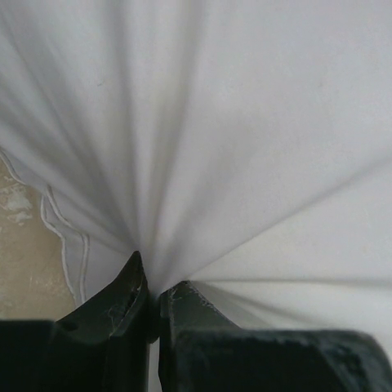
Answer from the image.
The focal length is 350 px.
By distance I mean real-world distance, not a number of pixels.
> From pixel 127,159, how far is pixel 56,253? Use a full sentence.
The actual distance between pixel 127,159 and pixel 56,253 is close to 24.9 centimetres.
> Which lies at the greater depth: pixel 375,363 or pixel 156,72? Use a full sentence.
Given pixel 375,363 and pixel 156,72, the farther one from the lens is pixel 156,72.
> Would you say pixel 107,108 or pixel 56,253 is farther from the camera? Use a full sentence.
Depth comparison of pixel 107,108 and pixel 56,253: the farther is pixel 56,253.
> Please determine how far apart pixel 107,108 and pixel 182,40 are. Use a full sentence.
The distance of pixel 107,108 from pixel 182,40 is about 3.1 centimetres.
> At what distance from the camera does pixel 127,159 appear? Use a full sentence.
Pixel 127,159 appears at a camera distance of 10.3 centimetres.
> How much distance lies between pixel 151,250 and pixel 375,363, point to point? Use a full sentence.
The Euclidean distance from pixel 151,250 to pixel 375,363 measures 7.2 centimetres.
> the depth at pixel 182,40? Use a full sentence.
The range from the camera to pixel 182,40 is 10.7 centimetres.
